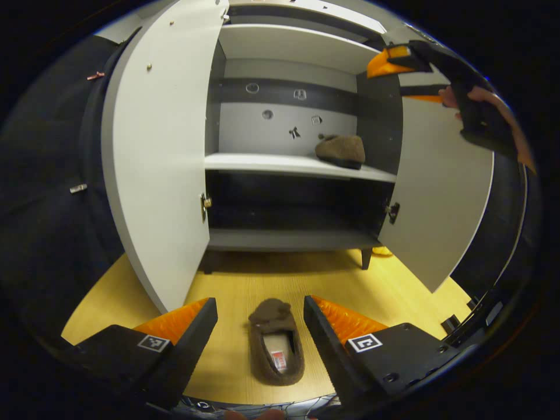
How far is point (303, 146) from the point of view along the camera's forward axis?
620 mm

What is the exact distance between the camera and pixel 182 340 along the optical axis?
0.069 meters

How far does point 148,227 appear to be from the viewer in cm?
15.8

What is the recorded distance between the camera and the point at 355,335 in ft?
0.257

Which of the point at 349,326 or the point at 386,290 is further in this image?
the point at 386,290

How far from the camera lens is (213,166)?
0.343 meters

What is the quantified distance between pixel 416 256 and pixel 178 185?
49.1 cm

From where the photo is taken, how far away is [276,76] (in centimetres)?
49.4

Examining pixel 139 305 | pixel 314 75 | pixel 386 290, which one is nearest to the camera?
pixel 139 305

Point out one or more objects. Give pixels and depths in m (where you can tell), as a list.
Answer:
- shoe cabinet [296,164]: 0.378 m
- wooden floor [413,291]
- brown shoe [275,350]: 0.239 m

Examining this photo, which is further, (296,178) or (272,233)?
(296,178)

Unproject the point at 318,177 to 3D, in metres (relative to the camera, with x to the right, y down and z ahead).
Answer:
(0.141, -0.132, 0.654)

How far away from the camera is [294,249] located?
436 millimetres

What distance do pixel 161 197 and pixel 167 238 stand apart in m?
0.062

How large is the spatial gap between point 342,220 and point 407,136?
14.33 inches

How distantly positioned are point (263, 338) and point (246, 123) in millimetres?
670

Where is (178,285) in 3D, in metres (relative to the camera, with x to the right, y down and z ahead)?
(-0.147, 0.127, 0.224)

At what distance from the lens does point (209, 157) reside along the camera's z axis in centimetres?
39.9
